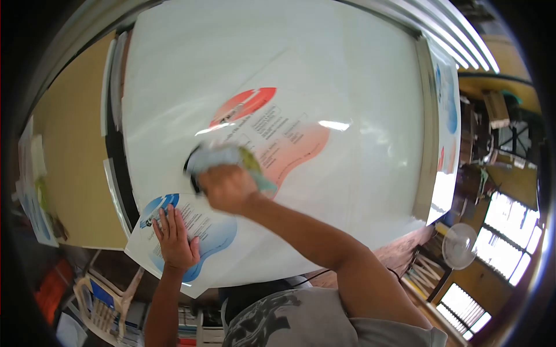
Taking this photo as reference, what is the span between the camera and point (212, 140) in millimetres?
329

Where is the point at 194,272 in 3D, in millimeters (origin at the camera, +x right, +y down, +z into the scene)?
(-241, 251, 408)

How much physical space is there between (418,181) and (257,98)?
24.27 inches

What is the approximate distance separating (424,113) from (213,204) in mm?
713

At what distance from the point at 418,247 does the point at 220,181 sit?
3021 millimetres

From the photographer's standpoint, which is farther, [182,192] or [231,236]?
[231,236]

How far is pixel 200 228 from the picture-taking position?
1.246ft

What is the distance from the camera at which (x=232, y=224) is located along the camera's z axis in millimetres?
400

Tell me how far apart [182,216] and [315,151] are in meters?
0.34

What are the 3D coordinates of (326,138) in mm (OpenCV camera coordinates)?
(105, -102, 394)

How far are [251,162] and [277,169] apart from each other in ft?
0.20

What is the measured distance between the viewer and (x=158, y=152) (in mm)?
332

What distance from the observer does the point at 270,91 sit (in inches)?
13.21

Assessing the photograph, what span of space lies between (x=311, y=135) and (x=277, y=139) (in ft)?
0.26

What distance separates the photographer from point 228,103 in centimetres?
32.4

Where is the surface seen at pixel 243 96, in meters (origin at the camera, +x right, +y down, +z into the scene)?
(-0.076, -0.175, 0.326)

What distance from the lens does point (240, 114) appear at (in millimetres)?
333

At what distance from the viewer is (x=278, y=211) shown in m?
0.32

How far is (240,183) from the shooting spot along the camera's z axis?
0.32 m
